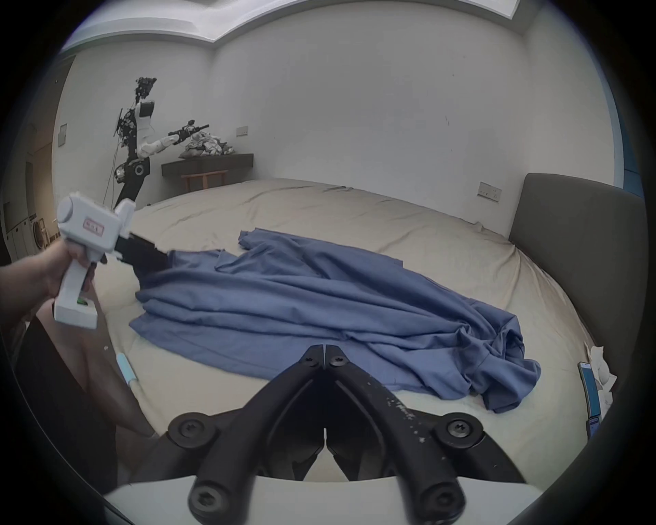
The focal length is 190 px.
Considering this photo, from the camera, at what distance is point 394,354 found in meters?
0.210

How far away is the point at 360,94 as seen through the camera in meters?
1.032

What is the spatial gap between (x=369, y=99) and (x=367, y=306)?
1.454 meters

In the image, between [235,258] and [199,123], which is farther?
[199,123]

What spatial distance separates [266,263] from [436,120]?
1.381m

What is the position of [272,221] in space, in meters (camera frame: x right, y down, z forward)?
(-0.174, -0.130, 0.587)

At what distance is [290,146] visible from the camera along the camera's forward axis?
1429 mm

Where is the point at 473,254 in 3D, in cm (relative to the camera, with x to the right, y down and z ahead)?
(50.9, -2.9, 55.6)

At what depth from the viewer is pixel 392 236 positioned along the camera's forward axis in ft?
1.923

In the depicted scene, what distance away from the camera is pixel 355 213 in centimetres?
77.9

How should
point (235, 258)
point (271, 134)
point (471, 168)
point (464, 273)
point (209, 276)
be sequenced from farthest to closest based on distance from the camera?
point (271, 134)
point (471, 168)
point (464, 273)
point (235, 258)
point (209, 276)

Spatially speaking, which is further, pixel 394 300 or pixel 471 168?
pixel 471 168

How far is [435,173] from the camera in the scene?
109.0 centimetres

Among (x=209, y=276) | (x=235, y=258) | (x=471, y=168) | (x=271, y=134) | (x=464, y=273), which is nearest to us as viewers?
(x=209, y=276)

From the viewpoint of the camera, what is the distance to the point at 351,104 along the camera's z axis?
3.596ft

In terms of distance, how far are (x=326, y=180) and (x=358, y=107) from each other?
2.068 ft

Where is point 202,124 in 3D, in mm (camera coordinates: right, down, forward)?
(-1530, -1687, 1631)

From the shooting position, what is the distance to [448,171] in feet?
3.429

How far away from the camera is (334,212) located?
29.37 inches

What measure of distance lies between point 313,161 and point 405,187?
745mm

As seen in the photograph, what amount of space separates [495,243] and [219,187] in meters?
1.683

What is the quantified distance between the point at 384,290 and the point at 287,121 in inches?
65.78

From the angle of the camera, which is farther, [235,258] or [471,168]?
[471,168]
